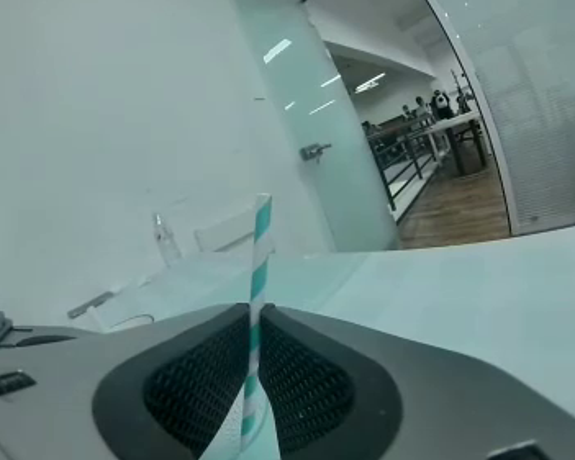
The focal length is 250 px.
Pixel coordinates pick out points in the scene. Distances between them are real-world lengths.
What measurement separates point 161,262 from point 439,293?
35.12 inches

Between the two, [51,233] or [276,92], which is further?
[276,92]

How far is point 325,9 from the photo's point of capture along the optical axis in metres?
1.80

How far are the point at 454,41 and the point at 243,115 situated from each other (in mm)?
1408

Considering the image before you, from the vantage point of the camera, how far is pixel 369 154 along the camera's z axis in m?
1.84

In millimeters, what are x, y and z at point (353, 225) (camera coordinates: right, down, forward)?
(410, -25, 1558)

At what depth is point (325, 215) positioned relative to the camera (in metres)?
1.39

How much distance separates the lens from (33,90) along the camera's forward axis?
0.53m

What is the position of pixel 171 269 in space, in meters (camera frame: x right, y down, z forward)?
(-0.410, 0.152, 0.839)

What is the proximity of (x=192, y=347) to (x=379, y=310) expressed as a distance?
0.27 metres

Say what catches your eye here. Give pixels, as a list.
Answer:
- teal-and-white striped straw (259, 254)

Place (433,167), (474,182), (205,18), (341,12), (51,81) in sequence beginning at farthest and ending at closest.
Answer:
(433,167) > (474,182) > (341,12) > (205,18) > (51,81)

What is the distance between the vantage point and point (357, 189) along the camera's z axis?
1653 mm

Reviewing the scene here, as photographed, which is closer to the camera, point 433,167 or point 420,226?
point 420,226

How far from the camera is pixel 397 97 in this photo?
9.693 feet

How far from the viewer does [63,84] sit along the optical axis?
1.995 feet

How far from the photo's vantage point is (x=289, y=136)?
4.495 ft

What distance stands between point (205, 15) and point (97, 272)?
142.8 centimetres
